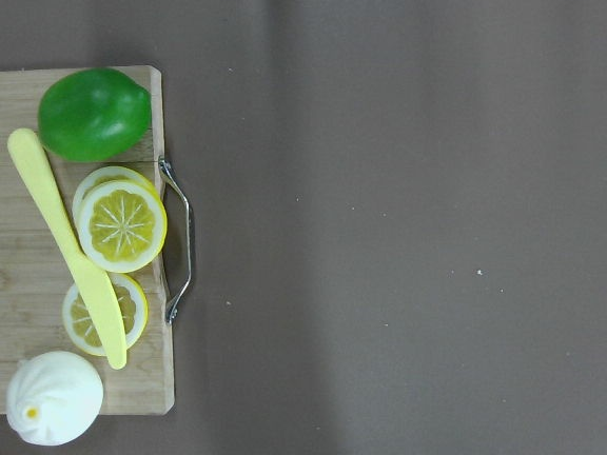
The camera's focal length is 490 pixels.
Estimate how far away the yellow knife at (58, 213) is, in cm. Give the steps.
Real size ≈ 16.8 cm
Opposite edges: (18, 130), (127, 357)
Size in the image = sqrt((127 - 18)^2 + (357 - 130)^2) = 252 px
Depth = focal length * real size / size in the image = 490 * 16.8 / 252 = 32.7 cm
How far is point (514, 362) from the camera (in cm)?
33.9
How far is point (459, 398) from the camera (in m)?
0.341
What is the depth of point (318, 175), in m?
0.340
